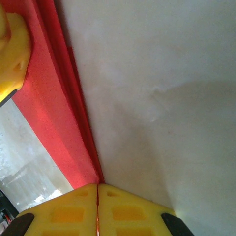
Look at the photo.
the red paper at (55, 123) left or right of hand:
left
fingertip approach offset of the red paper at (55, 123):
0.6 inches
